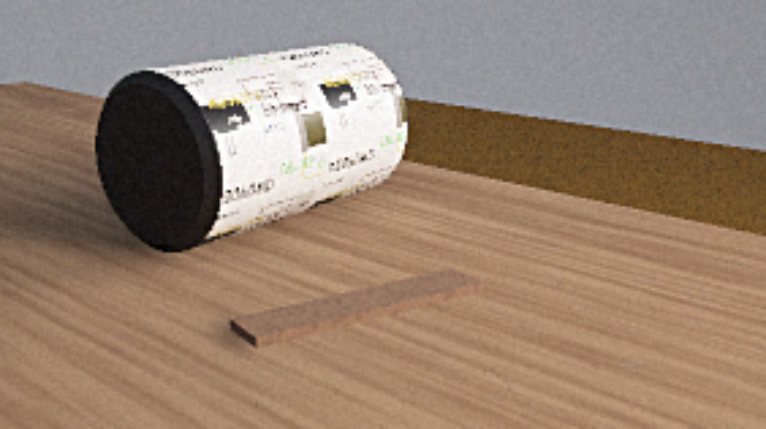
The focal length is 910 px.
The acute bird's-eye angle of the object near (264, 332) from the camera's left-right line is 36 deg.
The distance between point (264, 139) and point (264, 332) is 3.5 in.
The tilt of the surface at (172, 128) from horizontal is 89 deg.
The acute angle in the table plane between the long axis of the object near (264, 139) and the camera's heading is 35 deg.
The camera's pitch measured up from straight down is 74 deg.
